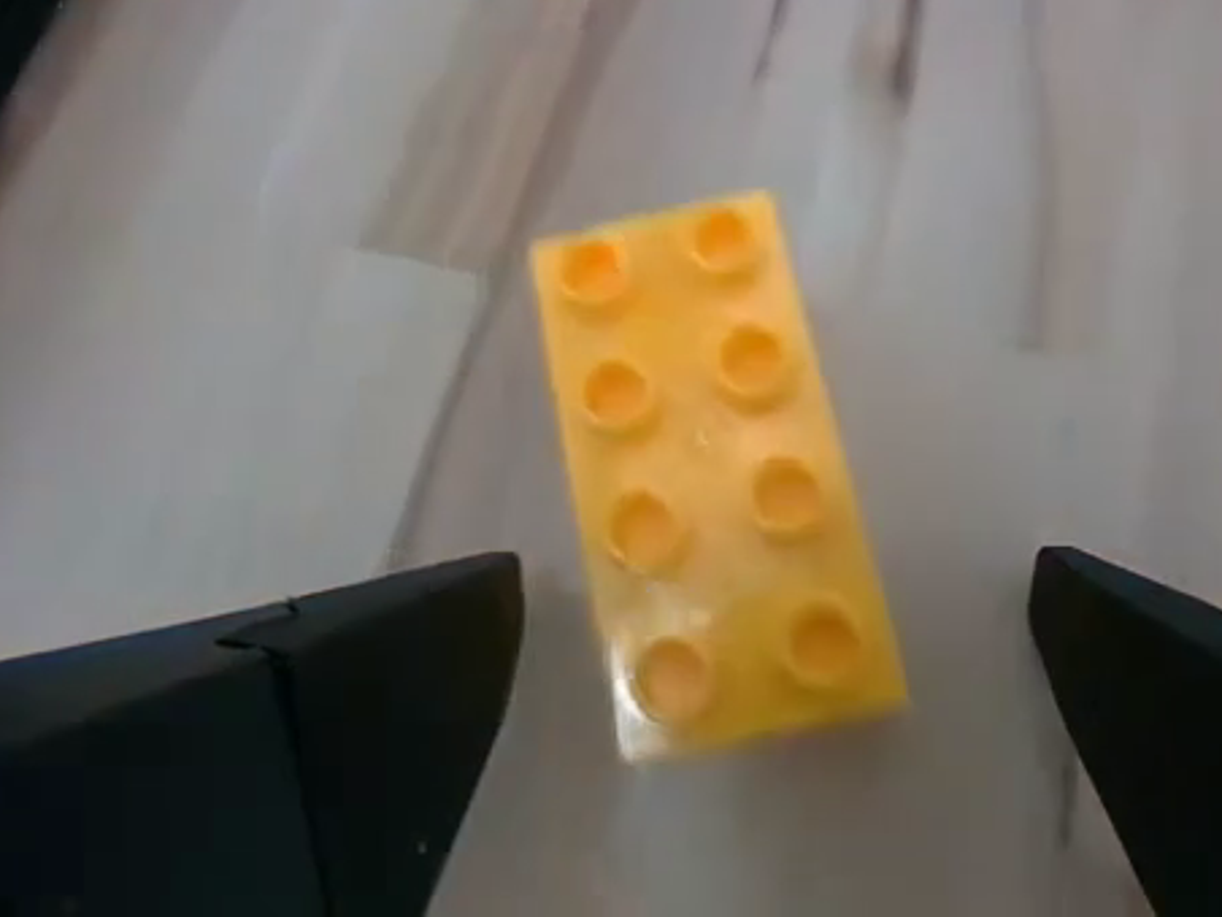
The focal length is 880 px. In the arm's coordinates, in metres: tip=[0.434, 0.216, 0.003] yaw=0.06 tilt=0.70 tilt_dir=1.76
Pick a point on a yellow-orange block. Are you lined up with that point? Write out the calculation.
Yellow-orange block: pixel (712, 472)
Where the gripper would land if lowered straight down: (779, 591)
Offset right in the picture ≈ -0.007 m
Offset up in the picture ≈ 0.010 m
Picture right, in the arm's axes = (cos(yaw), sin(yaw)) = (cos(0.06), sin(0.06)) = (0.998, 0.060)
Picture up, in the arm's axes = (-sin(yaw), cos(yaw)) = (-0.060, 0.998)
Move = offset right × picture right + offset up × picture up = -0.007 × (0.998, 0.060) + 0.010 × (-0.060, 0.998) = (-0.008, 0.010) m
Goal = tip + move = (0.434, 0.216) + (-0.008, 0.010) = (0.426, 0.226) m
Length of the move = √((-0.008)² + 0.010²) = 0.013 m
Lined up (within 0.02 m)? 0.013 < 0.02, so yes
